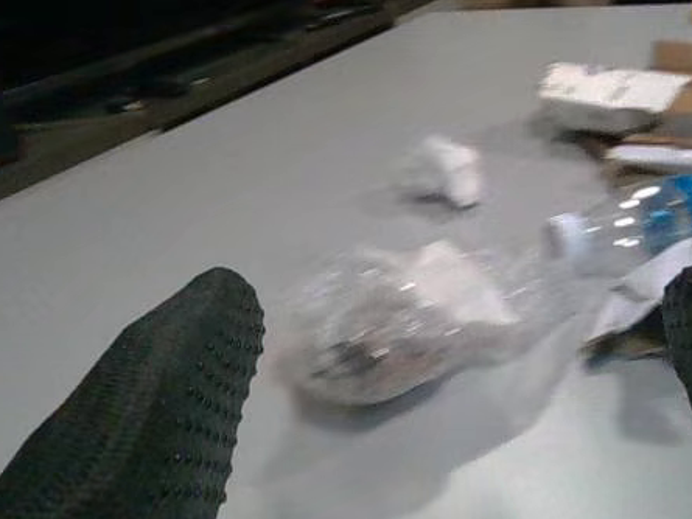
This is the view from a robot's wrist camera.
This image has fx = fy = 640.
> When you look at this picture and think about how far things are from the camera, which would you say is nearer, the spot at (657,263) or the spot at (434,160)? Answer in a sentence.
Looking at the spot at (657,263) and the spot at (434,160), what sits nearer the lens is the spot at (657,263).
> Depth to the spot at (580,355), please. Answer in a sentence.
The range from the camera to the spot at (580,355) is 29.1 cm.
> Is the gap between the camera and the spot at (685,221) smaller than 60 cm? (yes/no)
Yes
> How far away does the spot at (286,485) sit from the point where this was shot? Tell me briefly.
The depth of the spot at (286,485) is 25.9 cm.
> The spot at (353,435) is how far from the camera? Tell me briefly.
The depth of the spot at (353,435) is 27.5 cm.
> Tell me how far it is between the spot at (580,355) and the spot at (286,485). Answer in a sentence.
The spot at (580,355) and the spot at (286,485) sit about 14.4 cm from each other.
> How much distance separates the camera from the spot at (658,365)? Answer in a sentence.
The spot at (658,365) has a depth from the camera of 27.5 cm.
